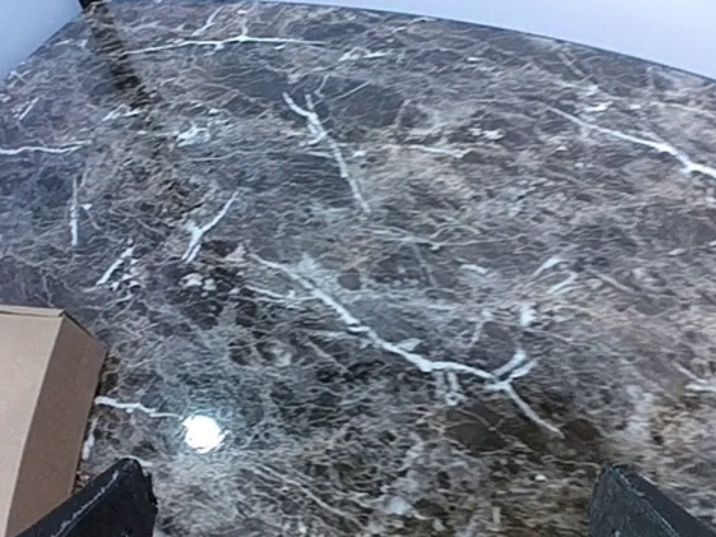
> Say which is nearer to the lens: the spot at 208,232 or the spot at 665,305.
spot at 665,305
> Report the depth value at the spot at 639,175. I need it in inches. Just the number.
14.2
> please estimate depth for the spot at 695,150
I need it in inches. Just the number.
14.6
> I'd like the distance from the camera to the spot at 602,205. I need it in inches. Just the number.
13.7
